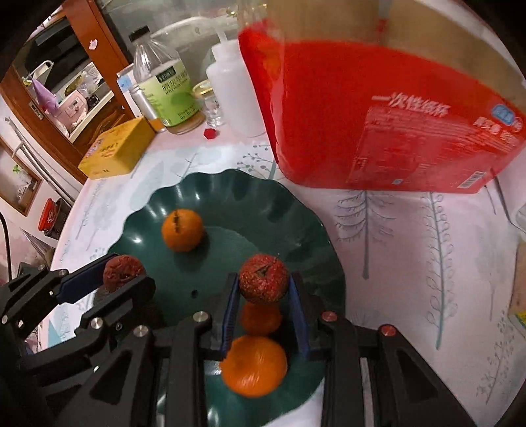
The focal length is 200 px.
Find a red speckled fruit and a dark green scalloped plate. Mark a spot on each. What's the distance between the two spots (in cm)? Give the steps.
Red speckled fruit: pixel (263, 281), depth: about 10.6 cm
Dark green scalloped plate: pixel (296, 210), depth: about 15.7 cm
Offset across the image: about 5.0 cm
Depth offset = 15.7 - 10.6 = 5.1 cm
Distance = sqrt(offset across the image^2 + depth offset^2) = sqrt(5.0^2 + 5.1^2) = 7.1 cm
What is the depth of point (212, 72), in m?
0.166
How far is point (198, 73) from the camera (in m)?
0.216
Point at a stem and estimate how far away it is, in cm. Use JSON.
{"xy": [176, 219], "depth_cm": 15.8}
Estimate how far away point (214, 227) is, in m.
0.184
